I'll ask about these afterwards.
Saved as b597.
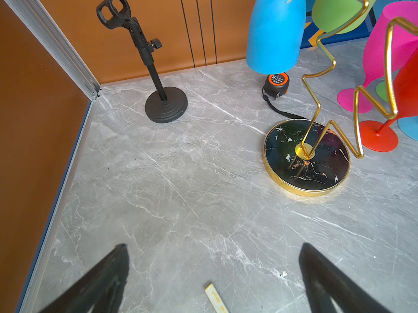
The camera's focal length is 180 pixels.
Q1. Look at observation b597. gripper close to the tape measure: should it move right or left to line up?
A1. Right.

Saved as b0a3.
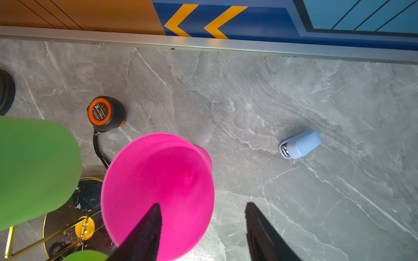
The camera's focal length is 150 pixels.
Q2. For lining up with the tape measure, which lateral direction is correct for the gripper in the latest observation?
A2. Left.

